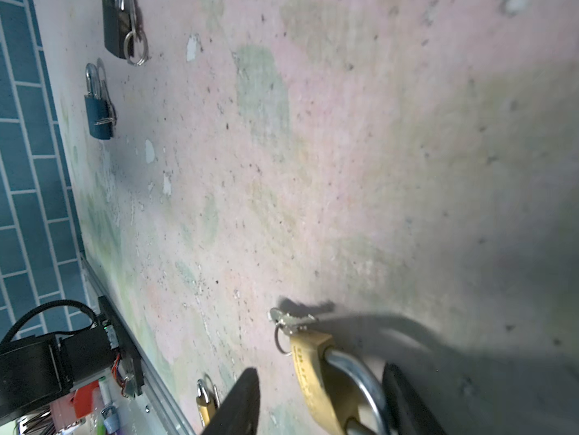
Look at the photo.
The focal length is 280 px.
Prompt: From this vantage point, how far off is the blue padlock seen at (100, 115)? Report lengths in centimetres. Roughly is fine. Digits only.
Response: 28

Prompt: How much deeper does the spot at (164, 70) sit in the image than the spot at (420, 217)? Report lengths in centimetres. Roughly is fine. Digits only.
Response: 11

Prompt: Which is the closer of the two, the spot at (157, 357) or the key seen at (294, 318)?
Response: key seen at (294, 318)

Prompt: the depth at the brass padlock seen at (316, 387)? Report lengths in centimetres. Roughly is fine. Digits only.
Response: 10

Prompt: Tell me if the spot at (107, 6) is nearer to the camera than 40 centimeters.
Response: yes

